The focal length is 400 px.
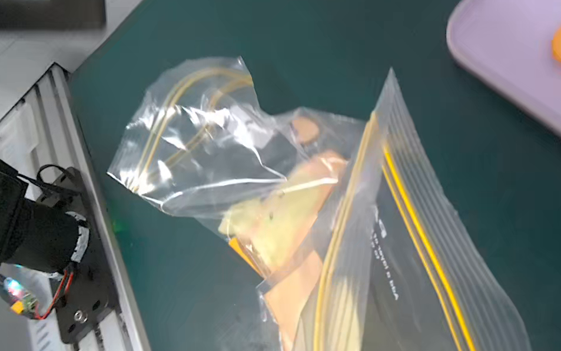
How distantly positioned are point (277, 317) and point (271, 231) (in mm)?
66

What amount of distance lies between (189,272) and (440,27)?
0.997ft

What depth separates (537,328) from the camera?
218 millimetres

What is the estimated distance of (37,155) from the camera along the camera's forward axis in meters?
0.59

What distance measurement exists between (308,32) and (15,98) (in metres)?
0.49

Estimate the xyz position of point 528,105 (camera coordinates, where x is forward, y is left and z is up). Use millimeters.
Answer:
(276, -179, 46)

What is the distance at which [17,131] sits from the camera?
0.64 m

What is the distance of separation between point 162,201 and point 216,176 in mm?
52

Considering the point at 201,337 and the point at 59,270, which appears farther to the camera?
the point at 59,270

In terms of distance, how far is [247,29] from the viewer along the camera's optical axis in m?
0.48

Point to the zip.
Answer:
(430, 255)

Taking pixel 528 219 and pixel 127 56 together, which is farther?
pixel 127 56

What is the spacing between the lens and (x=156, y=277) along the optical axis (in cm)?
39.4

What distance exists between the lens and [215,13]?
0.52 meters

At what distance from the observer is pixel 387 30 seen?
1.243ft

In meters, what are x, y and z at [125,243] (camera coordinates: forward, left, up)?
(0.437, 0.162, -0.070)

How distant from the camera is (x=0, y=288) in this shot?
1.560 ft

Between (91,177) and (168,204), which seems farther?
(91,177)
